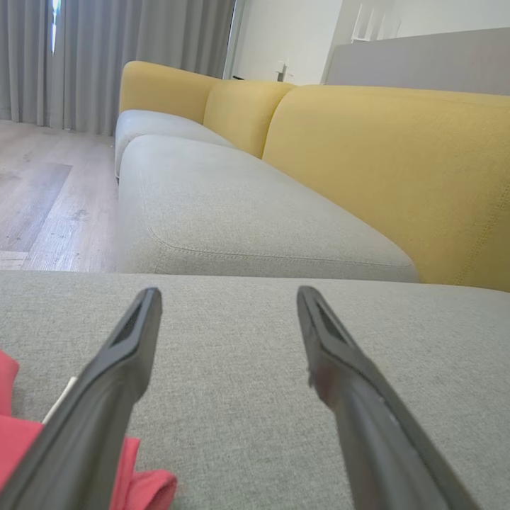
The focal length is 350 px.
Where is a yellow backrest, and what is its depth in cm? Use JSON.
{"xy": [470, 172], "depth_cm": 65.2}
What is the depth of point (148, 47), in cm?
298.1
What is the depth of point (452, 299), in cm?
45.0
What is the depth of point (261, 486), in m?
0.16
